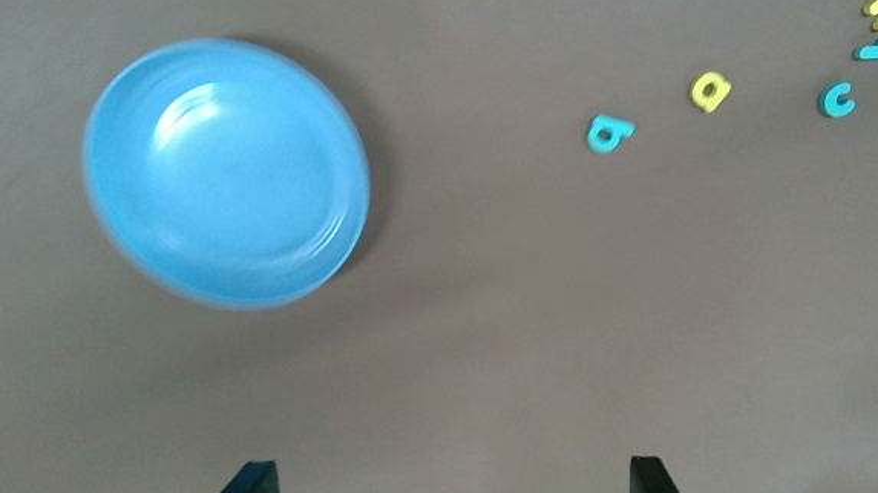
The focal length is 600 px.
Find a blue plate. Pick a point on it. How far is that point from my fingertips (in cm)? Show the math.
Where the fingertips would meet: pixel (457, 469), depth ≈ 16.4 cm
Blue plate: pixel (226, 166), depth ≈ 44.4 cm
Ahead = object depth - fingertip depth = 44.4 - 16.4 = 28.0 cm
Right of the fingertips ≈ -19.2 cm
Down from the fingertips ≈ -12.2 cm
Distance = √(ahead² + right² + down²) = √(28.0² + (-19.2)² + (-12.2)²) = 36.1 cm
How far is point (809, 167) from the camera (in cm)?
47.4
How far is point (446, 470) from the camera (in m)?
0.571
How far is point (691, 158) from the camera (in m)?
0.466
